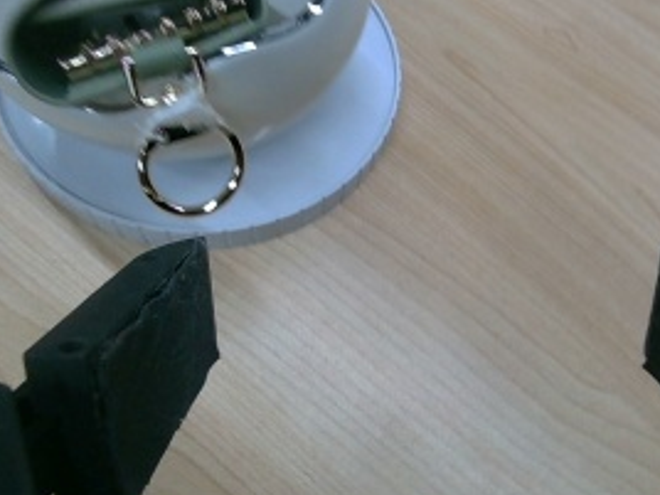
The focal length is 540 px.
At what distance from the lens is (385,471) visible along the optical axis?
7.47 inches

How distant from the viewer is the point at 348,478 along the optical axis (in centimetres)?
18.8

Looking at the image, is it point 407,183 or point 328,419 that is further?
point 407,183

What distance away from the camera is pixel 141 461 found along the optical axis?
7.5 centimetres

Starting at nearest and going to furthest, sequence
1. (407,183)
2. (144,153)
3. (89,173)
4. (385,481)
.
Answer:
1. (144,153)
2. (385,481)
3. (89,173)
4. (407,183)

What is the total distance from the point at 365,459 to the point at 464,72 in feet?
0.608

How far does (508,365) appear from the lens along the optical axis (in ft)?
0.678

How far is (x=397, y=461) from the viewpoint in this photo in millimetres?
191

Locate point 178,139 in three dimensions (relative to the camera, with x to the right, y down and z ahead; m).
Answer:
(-0.043, -0.031, 0.158)

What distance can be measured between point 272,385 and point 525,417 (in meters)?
0.097

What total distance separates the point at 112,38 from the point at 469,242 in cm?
15.3

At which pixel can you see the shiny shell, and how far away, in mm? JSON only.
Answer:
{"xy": [269, 72], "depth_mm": 149}

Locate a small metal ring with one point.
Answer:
(190,176)

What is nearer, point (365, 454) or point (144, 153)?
point (144, 153)

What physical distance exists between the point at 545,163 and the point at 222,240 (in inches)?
5.95

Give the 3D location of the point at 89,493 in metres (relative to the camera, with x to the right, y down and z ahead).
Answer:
(-0.029, 0.030, 0.070)

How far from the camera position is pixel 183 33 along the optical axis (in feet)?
0.447

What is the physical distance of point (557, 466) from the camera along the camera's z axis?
19.4 cm

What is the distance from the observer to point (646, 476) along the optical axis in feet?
0.638
